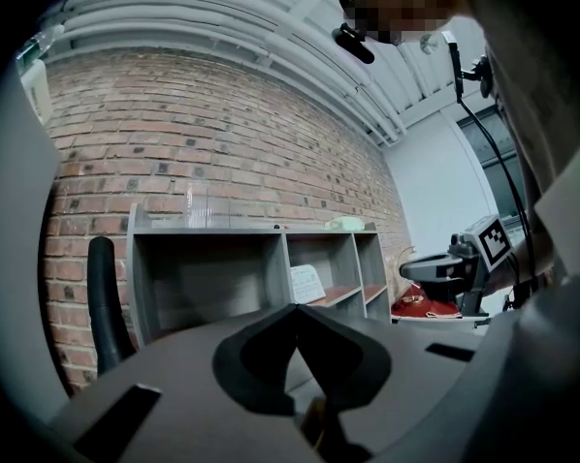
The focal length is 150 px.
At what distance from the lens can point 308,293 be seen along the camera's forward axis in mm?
425

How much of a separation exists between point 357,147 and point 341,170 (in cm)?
61.5

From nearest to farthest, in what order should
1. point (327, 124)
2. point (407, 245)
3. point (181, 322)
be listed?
1. point (181, 322)
2. point (327, 124)
3. point (407, 245)

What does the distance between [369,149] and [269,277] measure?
182.5 centimetres

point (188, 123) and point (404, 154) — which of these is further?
point (404, 154)

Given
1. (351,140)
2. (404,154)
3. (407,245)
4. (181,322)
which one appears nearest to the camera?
(181,322)

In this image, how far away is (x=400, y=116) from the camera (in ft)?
4.91

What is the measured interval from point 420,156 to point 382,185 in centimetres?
99.0

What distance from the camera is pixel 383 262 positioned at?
25.33 inches

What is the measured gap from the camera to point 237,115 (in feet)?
1.79

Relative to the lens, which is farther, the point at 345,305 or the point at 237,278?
the point at 345,305

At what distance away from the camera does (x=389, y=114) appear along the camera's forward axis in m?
1.18

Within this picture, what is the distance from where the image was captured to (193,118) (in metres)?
0.43

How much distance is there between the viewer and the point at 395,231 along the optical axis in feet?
4.14

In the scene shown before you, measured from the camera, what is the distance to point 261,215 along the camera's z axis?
50.2cm

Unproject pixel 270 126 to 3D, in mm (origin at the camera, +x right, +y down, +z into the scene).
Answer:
(-101, -529, 641)

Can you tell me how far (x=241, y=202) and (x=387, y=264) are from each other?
43.31 inches

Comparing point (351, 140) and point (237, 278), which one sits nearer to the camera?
point (237, 278)

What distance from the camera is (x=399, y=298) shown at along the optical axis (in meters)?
1.01

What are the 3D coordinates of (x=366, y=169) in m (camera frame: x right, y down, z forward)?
(0.696, -0.568, 1.194)

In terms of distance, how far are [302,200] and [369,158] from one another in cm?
126.5

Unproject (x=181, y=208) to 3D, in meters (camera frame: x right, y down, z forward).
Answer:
(-0.310, -0.066, 0.364)

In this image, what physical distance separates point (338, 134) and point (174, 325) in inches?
59.03
